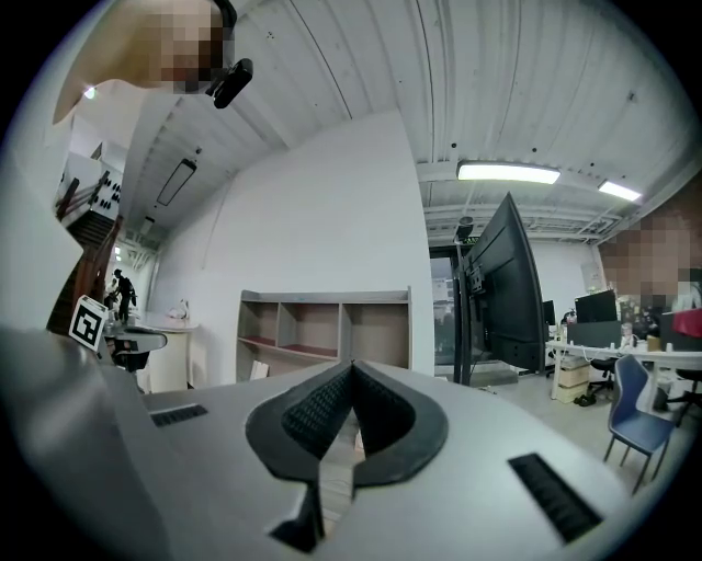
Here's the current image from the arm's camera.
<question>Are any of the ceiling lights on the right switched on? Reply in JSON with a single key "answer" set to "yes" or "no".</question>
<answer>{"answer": "yes"}</answer>
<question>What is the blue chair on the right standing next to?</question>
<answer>The blue chair is next to a white desk.</answer>
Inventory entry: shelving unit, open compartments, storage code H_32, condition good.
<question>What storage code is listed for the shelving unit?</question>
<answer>The storage code listed for the shelving unit is H_32.</answer>
<question>Where along the depth axis is the hutch @ <325, 324>, counting from the camera? Roughly is fine.</question>
<answer>767 millimetres</answer>
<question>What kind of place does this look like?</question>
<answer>It looks like an indoor office or workshop space with white walls and a ribbed white ceiling.</answer>
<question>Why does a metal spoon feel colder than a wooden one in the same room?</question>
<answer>Metal conducts heat away from your hand faster than wood does, so it feels colder even at the same temperature.</answer>
